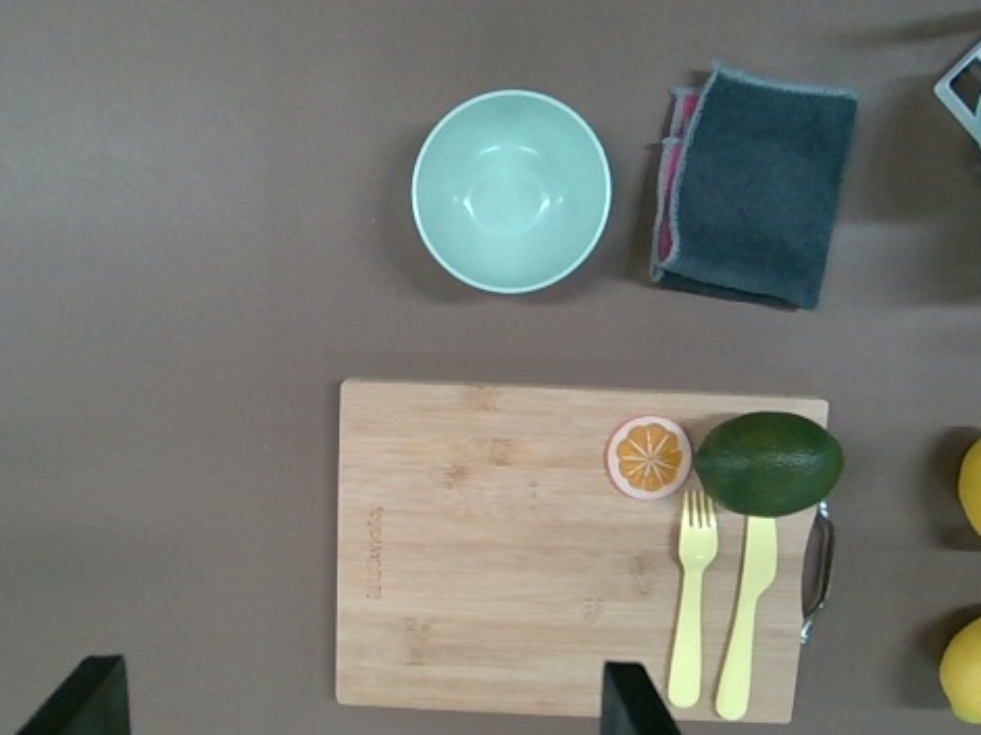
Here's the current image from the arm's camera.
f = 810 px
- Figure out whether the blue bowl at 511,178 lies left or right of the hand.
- Right
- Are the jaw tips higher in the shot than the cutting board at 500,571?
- No
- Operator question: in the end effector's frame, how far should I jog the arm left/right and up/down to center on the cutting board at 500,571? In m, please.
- Right: 0.067 m, down: 0.113 m
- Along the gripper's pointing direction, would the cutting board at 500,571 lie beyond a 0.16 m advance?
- Yes
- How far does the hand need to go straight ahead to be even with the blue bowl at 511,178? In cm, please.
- 37.3 cm
